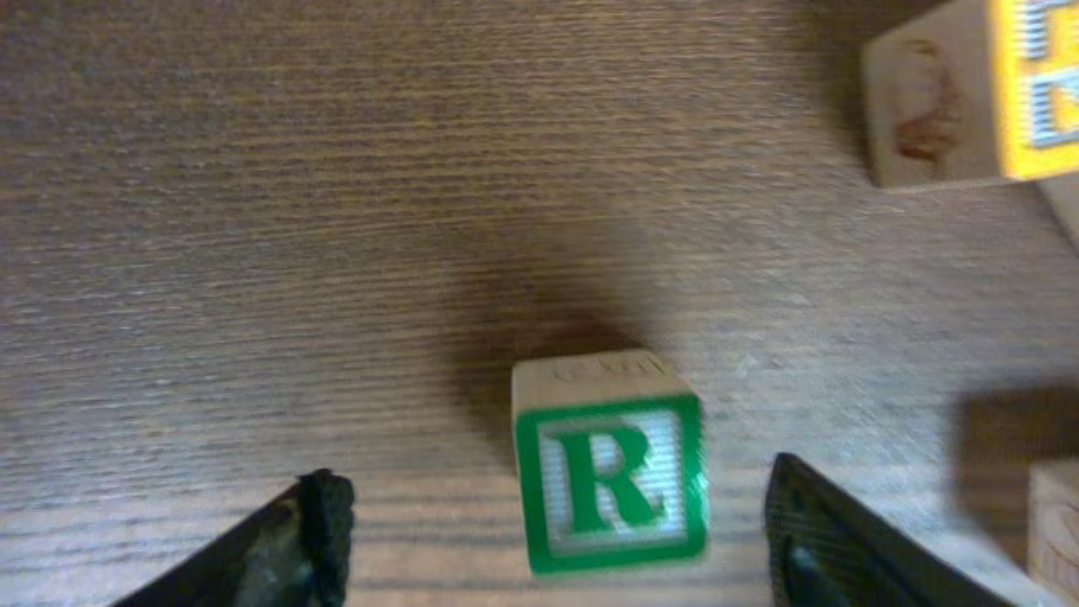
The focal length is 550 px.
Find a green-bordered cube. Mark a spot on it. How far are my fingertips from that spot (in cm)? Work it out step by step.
Where the fingertips would meet: at (535, 498), depth ≈ 9.5 cm
Green-bordered cube: at (609, 444), depth ≈ 8.7 cm
Forward = object depth − fingertip depth = 8.7 − 9.5 = -0.8 cm
Right of the fingertips ≈ 1.2 cm
Down from the fingertips ≈ -1.1 cm
Straight-line distance = √(forward² + right² + down²) = √((-0.8)² + 1.2² + (-1.1)²) = 1.8 cm
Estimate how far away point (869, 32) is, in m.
0.11
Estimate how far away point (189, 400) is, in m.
0.12
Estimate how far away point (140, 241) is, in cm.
11.1
